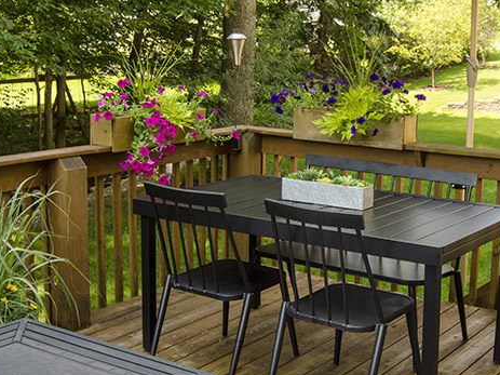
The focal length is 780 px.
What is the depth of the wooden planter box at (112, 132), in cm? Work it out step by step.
Opposite edges: (89, 133), (134, 132)
Physical size ≈ 23.3 cm
Size in the image = sqrt((134 - 89)^2 + (133 - 132)^2) = 45 px
Depth = focal length * physical size / size in the image = 780 * 23.3 / 45 = 403.9 cm
